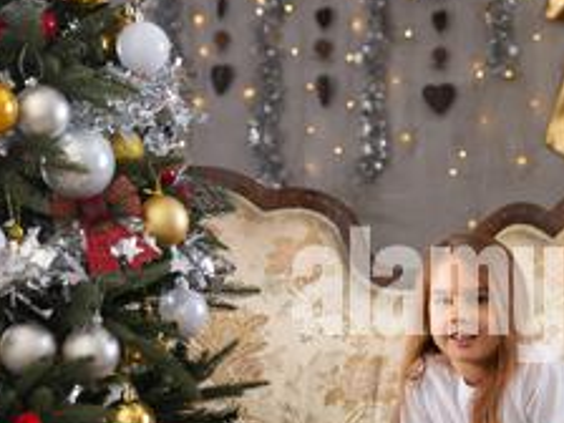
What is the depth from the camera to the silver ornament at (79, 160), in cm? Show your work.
Edges: (42, 164), (116, 164)
Physical size parallel to the image plane ~ 11.4 cm
Apparent size = 116 - 42 = 74 px
Focal length ~ 1360 px
Depth = focal length * physical size / apparent size = 1360 * 11.4 / 74 = 209.5 cm
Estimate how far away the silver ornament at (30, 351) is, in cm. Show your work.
Edges: (0, 348), (56, 348)
Physical size parallel to the image plane ~ 8.7 cm
Apparent size = 56 - 0 = 56 px
Depth = focal length * physical size / apparent size = 1360 * 8.7 / 56 = 211.3 cm
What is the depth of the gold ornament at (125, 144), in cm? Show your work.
Edges: (112, 146), (144, 146)
Physical size parallel to the image plane ~ 5.4 cm
Apparent size = 144 - 112 = 32 px
Depth = focal length * physical size / apparent size = 1360 * 5.4 / 32 = 229.5 cm
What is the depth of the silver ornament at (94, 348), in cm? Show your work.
Edges: (61, 351), (120, 351)
Physical size parallel to the image plane ~ 9.0 cm
Apparent size = 120 - 61 = 59 px
Depth = focal length * physical size / apparent size = 1360 * 9.0 / 59 = 207.5 cm
